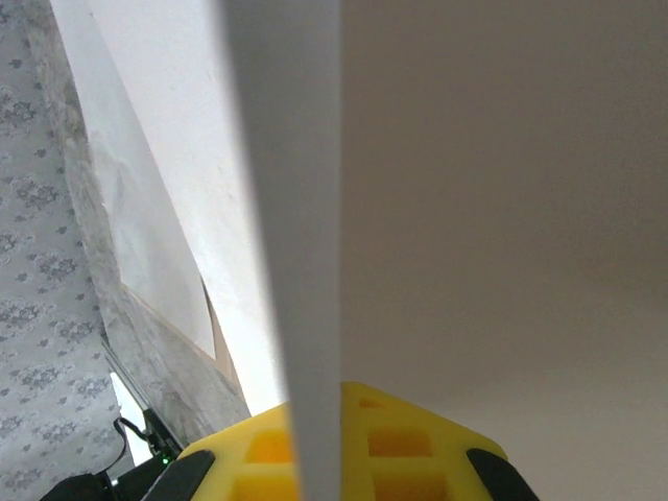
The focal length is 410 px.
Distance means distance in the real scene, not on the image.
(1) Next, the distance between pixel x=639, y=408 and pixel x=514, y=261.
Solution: about 1.8 in
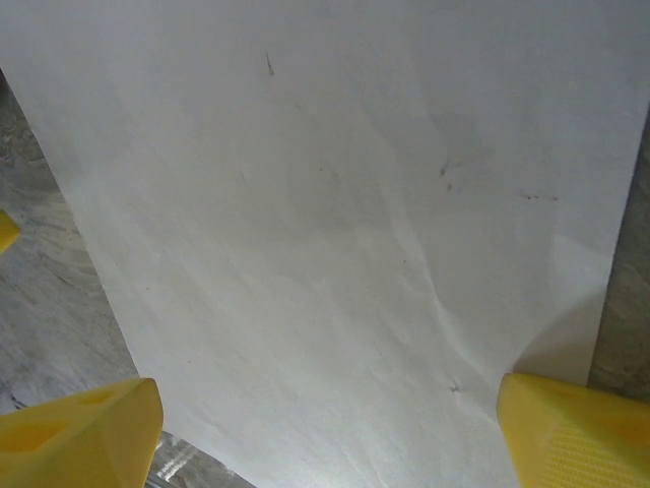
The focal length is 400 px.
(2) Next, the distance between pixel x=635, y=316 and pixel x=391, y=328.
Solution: about 2.1 in
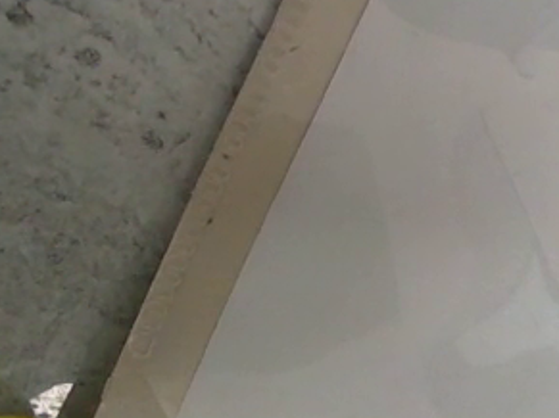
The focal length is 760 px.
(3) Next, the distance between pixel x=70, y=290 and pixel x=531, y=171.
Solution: about 2.7 in
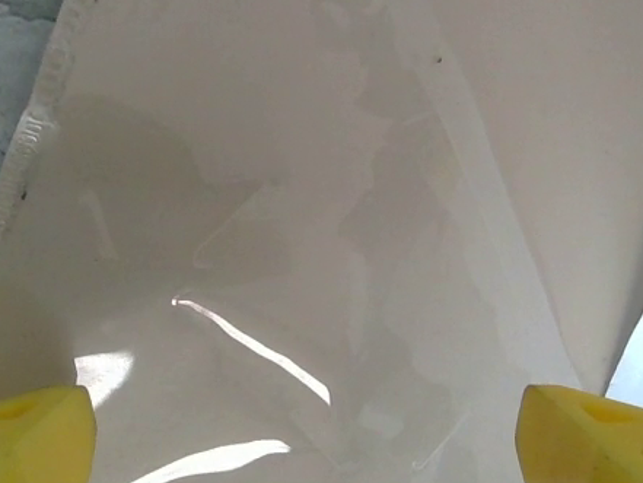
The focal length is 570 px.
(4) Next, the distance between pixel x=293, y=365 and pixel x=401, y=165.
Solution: about 1.9 in
